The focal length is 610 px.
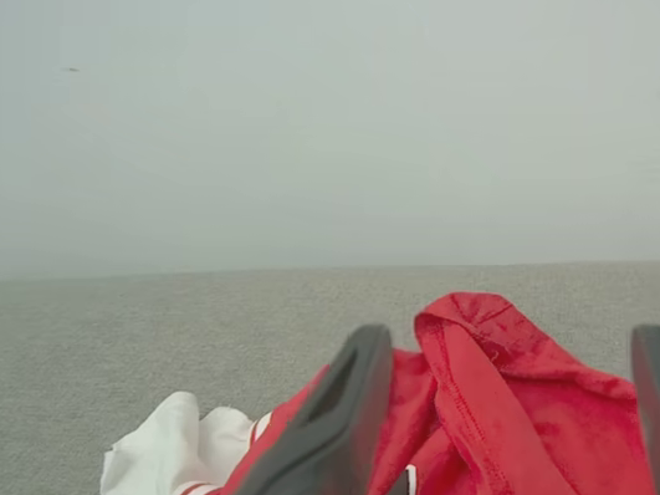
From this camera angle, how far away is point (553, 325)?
38.6 cm

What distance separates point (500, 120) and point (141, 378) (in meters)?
0.389

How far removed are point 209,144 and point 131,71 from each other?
9.9cm

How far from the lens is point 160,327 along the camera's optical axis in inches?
19.76

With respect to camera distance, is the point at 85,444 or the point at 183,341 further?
the point at 183,341

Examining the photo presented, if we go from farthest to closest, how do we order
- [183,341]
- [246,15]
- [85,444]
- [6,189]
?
[6,189]
[246,15]
[183,341]
[85,444]

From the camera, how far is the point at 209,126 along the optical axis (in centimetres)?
70.2

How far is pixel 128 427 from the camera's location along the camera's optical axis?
1.291ft

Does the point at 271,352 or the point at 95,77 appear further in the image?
the point at 95,77

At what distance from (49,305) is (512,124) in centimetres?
44.5

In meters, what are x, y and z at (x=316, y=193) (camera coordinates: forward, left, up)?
(0.697, 0.012, 0.058)

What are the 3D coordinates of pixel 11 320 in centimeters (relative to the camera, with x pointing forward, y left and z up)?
(57.8, 25.5, -6.2)

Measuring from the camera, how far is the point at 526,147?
23.46 inches

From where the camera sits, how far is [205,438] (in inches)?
13.65

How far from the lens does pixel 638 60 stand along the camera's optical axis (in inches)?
20.70

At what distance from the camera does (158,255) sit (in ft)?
2.642

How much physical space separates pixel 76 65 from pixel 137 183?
0.423 ft

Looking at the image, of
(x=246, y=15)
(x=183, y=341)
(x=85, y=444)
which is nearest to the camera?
(x=85, y=444)

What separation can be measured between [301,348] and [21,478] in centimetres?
16.8

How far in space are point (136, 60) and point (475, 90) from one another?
34.2 centimetres

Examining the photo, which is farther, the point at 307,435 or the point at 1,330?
the point at 1,330

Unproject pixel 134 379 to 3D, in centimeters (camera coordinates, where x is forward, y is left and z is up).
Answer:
(44.0, 12.5, -8.8)

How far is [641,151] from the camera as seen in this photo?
0.556m
